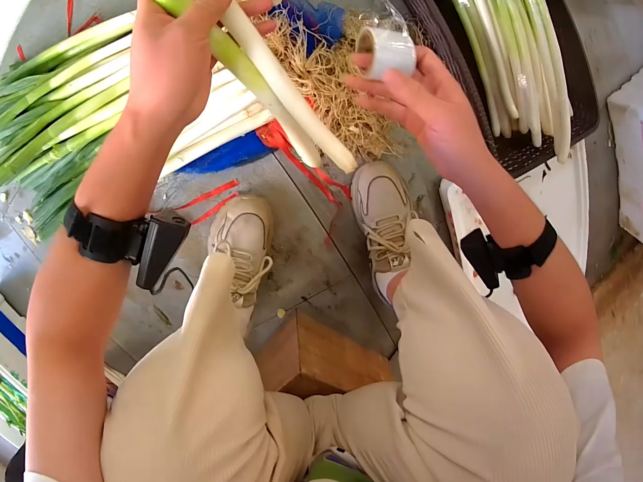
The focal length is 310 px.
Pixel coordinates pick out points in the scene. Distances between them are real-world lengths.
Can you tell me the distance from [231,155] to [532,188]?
663 mm

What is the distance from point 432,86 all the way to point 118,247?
30.8 centimetres

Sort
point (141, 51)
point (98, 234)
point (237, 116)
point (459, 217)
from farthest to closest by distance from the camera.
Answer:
point (459, 217) > point (237, 116) > point (98, 234) > point (141, 51)

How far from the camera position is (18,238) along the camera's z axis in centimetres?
49.7

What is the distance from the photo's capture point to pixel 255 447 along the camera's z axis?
0.21 m

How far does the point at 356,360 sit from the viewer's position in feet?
2.12

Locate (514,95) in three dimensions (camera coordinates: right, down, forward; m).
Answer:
(0.373, -0.271, 0.456)

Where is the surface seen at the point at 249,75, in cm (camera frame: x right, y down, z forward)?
(-5.5, -14.2, 23.6)

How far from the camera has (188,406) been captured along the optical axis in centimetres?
20.0

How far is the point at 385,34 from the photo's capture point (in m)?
0.23

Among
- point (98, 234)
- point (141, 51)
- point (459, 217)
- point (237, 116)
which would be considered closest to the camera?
point (141, 51)

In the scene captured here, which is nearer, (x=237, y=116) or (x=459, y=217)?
(x=237, y=116)

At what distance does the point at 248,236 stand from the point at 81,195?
34.1 cm

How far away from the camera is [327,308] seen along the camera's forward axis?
668 mm

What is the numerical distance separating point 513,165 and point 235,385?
577mm

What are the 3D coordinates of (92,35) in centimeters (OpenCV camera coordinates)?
(-36.2, -36.9, 33.7)

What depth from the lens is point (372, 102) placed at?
0.953 ft

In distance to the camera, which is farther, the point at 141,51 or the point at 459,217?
the point at 459,217

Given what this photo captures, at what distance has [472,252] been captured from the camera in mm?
328

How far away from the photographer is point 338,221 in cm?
59.5

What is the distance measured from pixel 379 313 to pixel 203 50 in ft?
2.12

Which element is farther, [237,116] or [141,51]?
[237,116]

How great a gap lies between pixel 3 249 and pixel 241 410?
81.1 centimetres
